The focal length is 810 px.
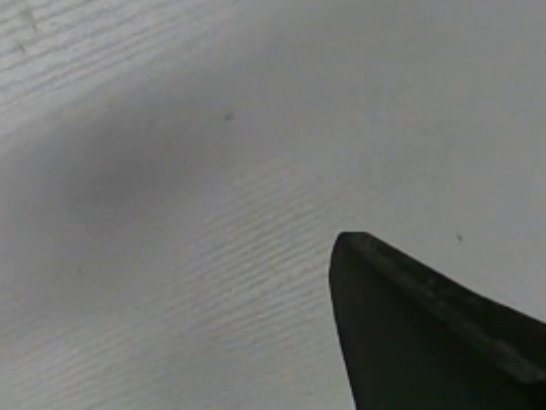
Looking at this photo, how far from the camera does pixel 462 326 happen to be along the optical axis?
10.4 centimetres

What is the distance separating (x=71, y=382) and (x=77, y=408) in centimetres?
1.0

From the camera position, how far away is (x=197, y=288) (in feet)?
0.947

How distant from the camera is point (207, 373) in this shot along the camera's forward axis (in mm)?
294

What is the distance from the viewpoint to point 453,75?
0.962 ft

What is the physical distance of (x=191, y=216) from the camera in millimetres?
284

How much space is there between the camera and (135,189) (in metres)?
0.279

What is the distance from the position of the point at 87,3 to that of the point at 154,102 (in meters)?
0.041

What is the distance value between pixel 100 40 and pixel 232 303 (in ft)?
0.339

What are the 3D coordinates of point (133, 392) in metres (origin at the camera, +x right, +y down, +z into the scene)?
(-0.050, 0.067, 0.290)

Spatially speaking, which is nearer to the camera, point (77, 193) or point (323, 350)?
point (77, 193)

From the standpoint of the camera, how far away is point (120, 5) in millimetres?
268

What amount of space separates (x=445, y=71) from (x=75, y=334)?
0.521 feet

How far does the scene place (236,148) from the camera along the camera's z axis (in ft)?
0.929

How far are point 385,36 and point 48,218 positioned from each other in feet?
0.435

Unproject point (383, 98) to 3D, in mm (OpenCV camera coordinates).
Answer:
(37, -37, 290)

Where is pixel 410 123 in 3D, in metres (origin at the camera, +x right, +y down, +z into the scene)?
(0.047, -0.029, 0.293)

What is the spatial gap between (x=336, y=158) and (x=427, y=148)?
0.032m

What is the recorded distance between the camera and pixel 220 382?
29.6 cm
